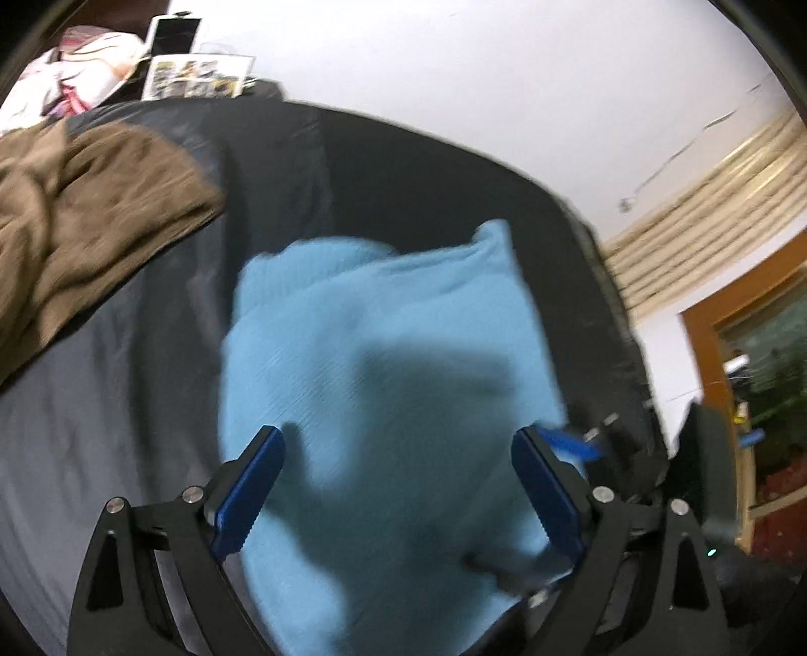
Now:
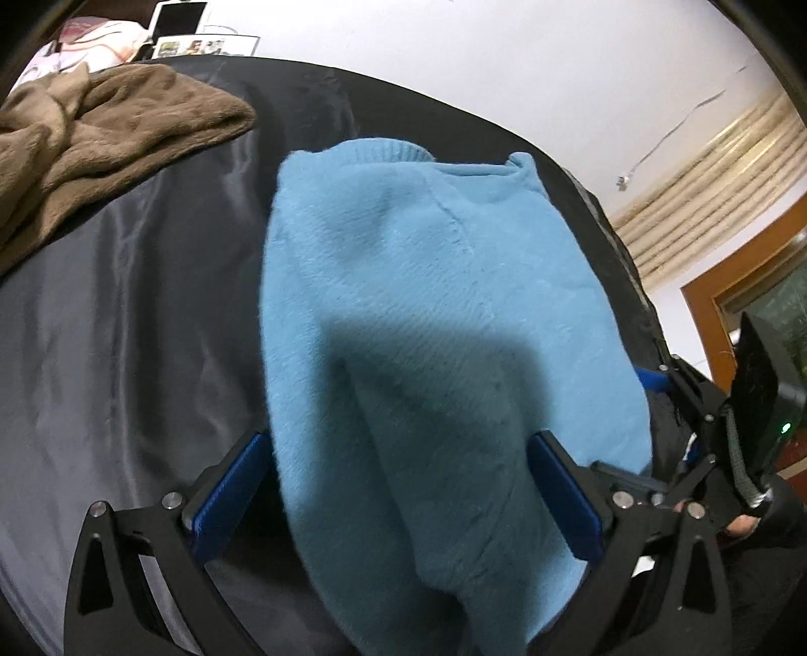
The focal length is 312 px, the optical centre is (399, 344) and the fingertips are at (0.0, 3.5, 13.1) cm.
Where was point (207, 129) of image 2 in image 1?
[177, 222]
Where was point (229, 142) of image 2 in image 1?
[199, 231]
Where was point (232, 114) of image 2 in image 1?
[199, 205]
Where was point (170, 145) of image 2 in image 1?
[143, 244]
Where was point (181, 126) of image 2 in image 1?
[151, 224]
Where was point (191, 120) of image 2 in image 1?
[160, 216]
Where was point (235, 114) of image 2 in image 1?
[202, 204]
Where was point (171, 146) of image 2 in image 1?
[145, 246]
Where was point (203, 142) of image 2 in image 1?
[174, 237]
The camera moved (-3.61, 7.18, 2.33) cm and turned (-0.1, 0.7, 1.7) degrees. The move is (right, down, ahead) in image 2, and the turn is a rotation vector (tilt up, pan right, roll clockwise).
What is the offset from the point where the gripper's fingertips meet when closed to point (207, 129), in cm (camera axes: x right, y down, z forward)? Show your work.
In image 1: (177, 222)
Lens distortion: too large to triangulate
Depth ≈ 16.3 cm
Right of the camera ≈ -14.9 cm
Down from the camera ≈ -16.6 cm
From the fingertips = (right, down, depth) - fingertips = (-14.9, -16.6, 16.3) - (0.0, 3.5, 13.1) = (-14.9, -20.1, 3.2) cm
Is that point where the fingertips would close? no
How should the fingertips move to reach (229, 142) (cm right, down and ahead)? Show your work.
In image 1: (199, 231)
Lens distortion: too large to triangulate
Depth ≈ 18.0 cm
Right of the camera ≈ -13.5 cm
Down from the camera ≈ -15.9 cm
From the fingertips = (right, down, depth) - fingertips = (-13.5, -15.9, 18.0) - (0.0, 3.5, 13.1) = (-13.5, -19.4, 4.9) cm
Is that point where the fingertips would close? no
